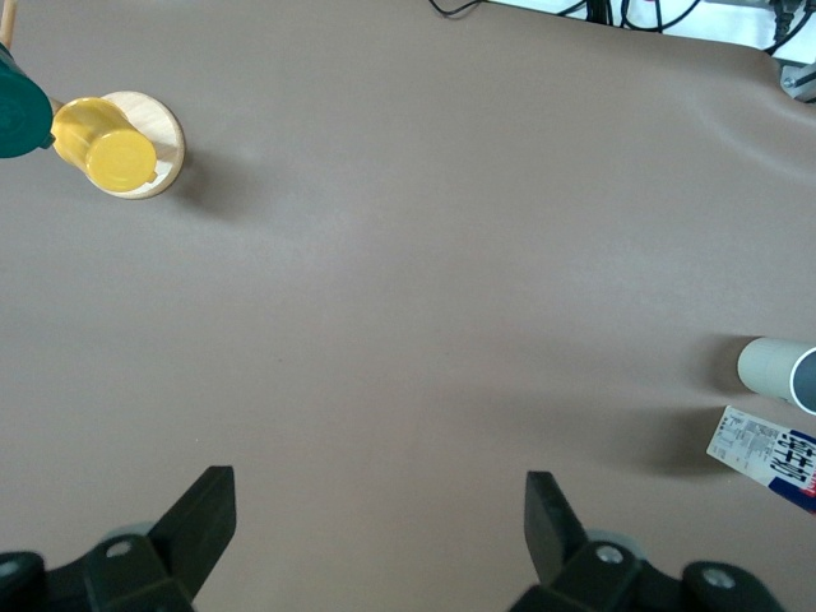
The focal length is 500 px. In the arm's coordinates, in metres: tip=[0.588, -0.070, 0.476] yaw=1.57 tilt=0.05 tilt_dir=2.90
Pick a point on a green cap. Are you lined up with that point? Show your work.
Green cap: pixel (27, 115)
Where the gripper would land: (400, 344)
Gap right in the picture ≈ -0.268 m
Gap up in the picture ≈ 0.203 m
Picture right, in the arm's axes = (cos(yaw), sin(yaw)) = (cos(1.57), sin(1.57)) = (0.001, 1.000)
Picture up, in the arm's axes = (-sin(yaw), cos(yaw)) = (-1.000, 0.001)
Move = gap right × picture right + gap up × picture up = -0.268 × (0.001, 1.000) + 0.203 × (-1.000, 0.001) = (-0.203, -0.268) m
New position = tip + move = (0.588, -0.070) + (-0.203, -0.268) = (0.385, -0.338) m
Length of the move = √((-0.203)² + (-0.268)²) = 0.336 m
Lined up (within 0.02 m)? 0.336 ≥ 0.02, so no
